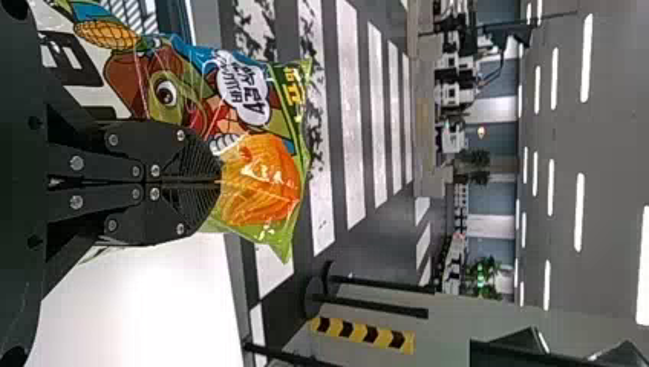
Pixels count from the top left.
What's the distance between the surface at x=456, y=341 and the surface at x=596, y=170 (m)? Answer in a sentence.
Answer: Measured point to point, the surface at x=456, y=341 and the surface at x=596, y=170 are 3.98 m apart.
Determine the distance from the surface at x=614, y=87 to the surface at x=244, y=246. I need it in m. Answer in a sentence.
Answer: The vector from the surface at x=614, y=87 to the surface at x=244, y=246 has a length of 4.75 m.
Depth of the surface at x=596, y=170 from the viewer (m)? Answer in a sentence.
Answer: From where the picture was taken, the surface at x=596, y=170 is about 4.59 m away.
